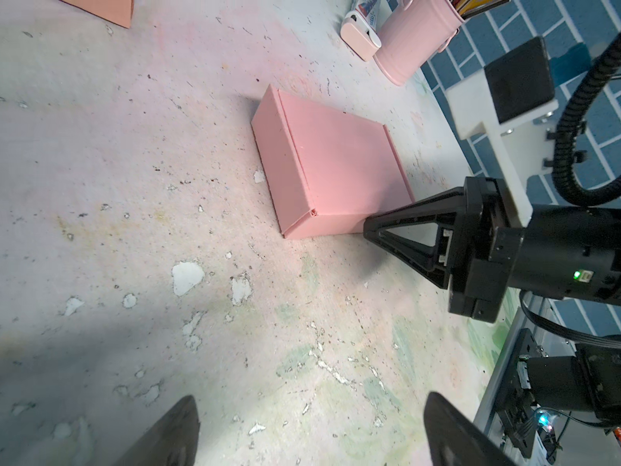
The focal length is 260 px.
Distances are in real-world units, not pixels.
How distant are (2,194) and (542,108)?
11.02 inches

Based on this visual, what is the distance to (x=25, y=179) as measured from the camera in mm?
137

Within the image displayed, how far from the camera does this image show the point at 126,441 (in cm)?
11.8

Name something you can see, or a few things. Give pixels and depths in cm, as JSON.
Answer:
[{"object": "small white case", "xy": [360, 34], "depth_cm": 41.9}]

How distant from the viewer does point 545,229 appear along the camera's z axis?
16.6 centimetres

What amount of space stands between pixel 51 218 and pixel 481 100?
24.3 centimetres

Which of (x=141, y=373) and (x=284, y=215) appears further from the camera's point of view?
(x=284, y=215)

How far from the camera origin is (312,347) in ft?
0.643

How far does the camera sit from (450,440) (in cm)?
6.9

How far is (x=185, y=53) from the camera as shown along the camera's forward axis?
23.1 cm

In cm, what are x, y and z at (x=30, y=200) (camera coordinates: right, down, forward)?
(-14.3, -1.5, 13.4)

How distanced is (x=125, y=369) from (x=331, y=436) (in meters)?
0.141

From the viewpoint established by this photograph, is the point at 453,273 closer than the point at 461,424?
No

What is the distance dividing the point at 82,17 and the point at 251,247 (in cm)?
18.5

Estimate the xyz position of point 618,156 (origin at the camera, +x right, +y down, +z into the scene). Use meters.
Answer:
(0.552, -0.127, 0.486)

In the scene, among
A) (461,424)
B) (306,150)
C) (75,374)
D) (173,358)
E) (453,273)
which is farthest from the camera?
(306,150)

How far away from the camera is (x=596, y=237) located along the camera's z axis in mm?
156

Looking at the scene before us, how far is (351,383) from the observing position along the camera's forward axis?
205mm
